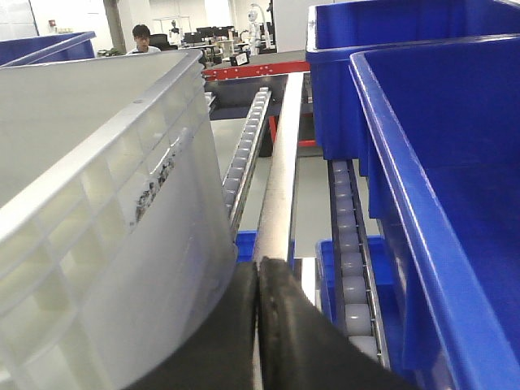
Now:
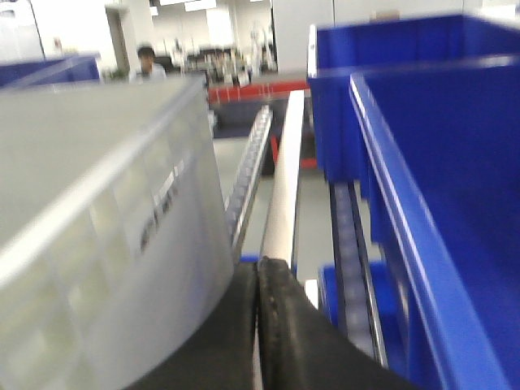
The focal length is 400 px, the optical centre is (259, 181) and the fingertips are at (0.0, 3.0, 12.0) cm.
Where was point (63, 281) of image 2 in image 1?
[55, 248]
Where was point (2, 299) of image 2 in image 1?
out of view
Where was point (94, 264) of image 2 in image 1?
[88, 232]
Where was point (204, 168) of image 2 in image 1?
[201, 144]
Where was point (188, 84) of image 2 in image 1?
[184, 56]
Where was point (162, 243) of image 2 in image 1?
[158, 214]
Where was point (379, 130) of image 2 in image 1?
[380, 106]
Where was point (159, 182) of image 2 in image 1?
[154, 155]
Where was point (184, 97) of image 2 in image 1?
[179, 69]
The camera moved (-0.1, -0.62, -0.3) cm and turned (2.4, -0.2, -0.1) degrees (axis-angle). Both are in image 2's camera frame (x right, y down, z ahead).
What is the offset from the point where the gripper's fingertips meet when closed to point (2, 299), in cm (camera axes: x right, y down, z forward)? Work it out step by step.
In image 1: out of view, so can't triangulate
Depth by eye ≈ 12.5 cm
Right of the camera = (x - centre x) · depth / focal length = (2 - 259) · 12.5 / 400 = -8.0 cm
Down from the camera = (y - centre y) · depth / focal length = (299 - 181) · 12.5 / 400 = 3.7 cm
From the fingertips = (right, down, depth) - fingertips = (-8.0, 3.7, 12.5) - (0.0, 3.0, 12.0) = (-8.0, 0.7, 0.5) cm
Between the fingers? no
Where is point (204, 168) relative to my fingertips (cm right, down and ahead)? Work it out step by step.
In image 1: (201, 144)
Lens distortion: small
With the camera's turn undone = (201, 144) rotated by (-2.4, 0.2, 0.1) degrees = (203, 161)
Disparity in y = 161 - 168 = -7 px, too small to triangulate
Depth by eye ≈ 34.5 cm
Right of the camera = (x - centre x) · depth / focal length = (204 - 259) · 34.5 / 400 = -4.7 cm
Down from the camera = (y - centre y) · depth / focal length = (168 - 181) · 34.5 / 400 = -1.1 cm
From the fingertips = (right, down, depth) - fingertips = (-4.7, -1.1, 34.5) - (0.0, 3.0, 12.0) = (-4.7, -4.1, 22.5) cm
Between the fingers? no
